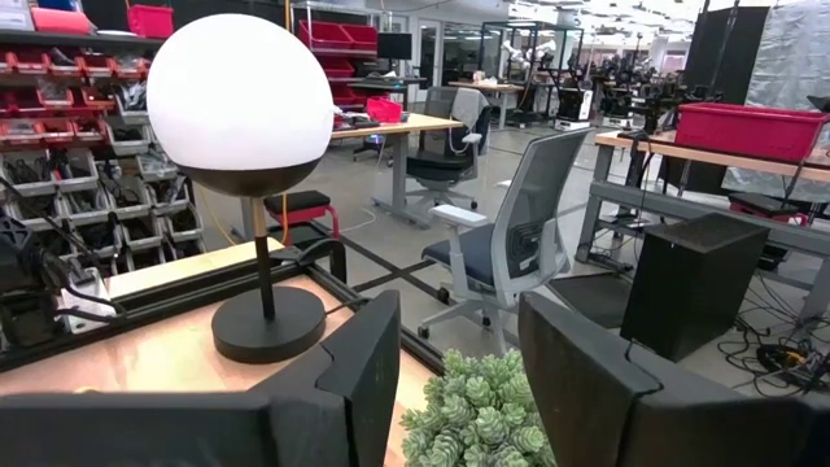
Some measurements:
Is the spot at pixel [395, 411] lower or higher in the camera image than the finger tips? lower
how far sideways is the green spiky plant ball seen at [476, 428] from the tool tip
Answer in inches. 1.3 right
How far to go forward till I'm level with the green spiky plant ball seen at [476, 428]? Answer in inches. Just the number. 5.2
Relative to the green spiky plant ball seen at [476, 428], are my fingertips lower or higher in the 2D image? higher
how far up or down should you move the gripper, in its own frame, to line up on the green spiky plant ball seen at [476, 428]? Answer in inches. 6.9 down
